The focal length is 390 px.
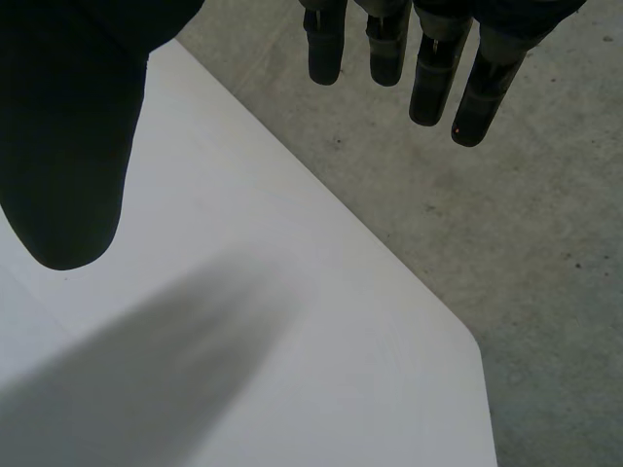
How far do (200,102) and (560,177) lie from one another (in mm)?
574

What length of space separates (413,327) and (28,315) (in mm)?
465

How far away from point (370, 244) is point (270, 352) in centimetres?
37.7

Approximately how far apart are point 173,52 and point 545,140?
2.086ft

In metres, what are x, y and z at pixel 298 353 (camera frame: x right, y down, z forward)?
(-0.009, 0.111, 0.345)

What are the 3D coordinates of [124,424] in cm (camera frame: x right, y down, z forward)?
(-10.2, 10.8, 21.0)

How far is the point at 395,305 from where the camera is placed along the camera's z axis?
0.560 metres

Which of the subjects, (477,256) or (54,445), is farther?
(477,256)

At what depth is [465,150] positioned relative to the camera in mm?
629

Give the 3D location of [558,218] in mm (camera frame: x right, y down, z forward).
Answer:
(404, -19, 614)

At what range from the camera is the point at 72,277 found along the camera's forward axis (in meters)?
0.250

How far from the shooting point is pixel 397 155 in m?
0.666

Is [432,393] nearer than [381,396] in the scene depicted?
No

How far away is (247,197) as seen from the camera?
0.477 metres

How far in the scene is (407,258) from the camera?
71.3 cm

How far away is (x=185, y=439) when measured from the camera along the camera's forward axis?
0.228 m

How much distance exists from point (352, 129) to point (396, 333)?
360 mm

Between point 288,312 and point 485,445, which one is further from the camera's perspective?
point 485,445

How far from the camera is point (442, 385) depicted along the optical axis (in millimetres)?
496

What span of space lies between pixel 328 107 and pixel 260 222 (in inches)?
12.48

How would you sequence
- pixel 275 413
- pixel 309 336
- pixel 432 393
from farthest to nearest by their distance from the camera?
pixel 432 393 > pixel 309 336 > pixel 275 413

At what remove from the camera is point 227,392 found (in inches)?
10.57

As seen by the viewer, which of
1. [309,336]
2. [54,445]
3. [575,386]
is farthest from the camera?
[575,386]
